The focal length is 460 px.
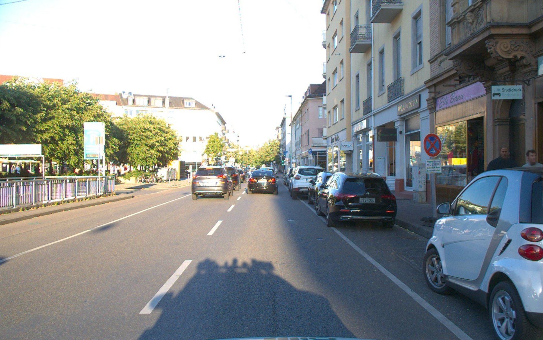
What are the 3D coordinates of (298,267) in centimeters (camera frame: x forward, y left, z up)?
(743, -36, -155)

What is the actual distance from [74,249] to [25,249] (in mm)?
1059

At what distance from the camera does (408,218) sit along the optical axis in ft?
43.3

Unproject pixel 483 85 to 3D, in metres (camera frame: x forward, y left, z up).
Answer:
(13.32, -6.06, 2.28)

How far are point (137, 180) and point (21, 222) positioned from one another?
33344 millimetres

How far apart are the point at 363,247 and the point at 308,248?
1.16 metres

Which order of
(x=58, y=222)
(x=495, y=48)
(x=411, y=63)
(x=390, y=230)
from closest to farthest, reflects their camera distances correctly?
(x=495, y=48) < (x=390, y=230) < (x=58, y=222) < (x=411, y=63)

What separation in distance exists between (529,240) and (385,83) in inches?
836

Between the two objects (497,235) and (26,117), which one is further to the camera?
(26,117)

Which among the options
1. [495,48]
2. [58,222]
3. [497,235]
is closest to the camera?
[497,235]

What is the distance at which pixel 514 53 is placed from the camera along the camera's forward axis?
35.3 ft

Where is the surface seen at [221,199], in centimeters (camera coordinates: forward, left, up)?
(2321, 277, -156)

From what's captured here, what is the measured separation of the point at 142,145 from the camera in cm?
4733

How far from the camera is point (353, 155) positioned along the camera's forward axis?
110 ft

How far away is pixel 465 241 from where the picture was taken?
504 cm

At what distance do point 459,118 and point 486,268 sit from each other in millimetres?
11427

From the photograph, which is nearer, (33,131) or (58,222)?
(58,222)

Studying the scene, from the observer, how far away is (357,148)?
33020mm

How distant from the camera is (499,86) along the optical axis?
10.9 m

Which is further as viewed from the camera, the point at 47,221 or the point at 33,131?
the point at 33,131

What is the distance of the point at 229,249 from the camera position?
8.94 m

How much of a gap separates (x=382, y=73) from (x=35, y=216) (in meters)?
18.6

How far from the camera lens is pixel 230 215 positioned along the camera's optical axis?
1537cm
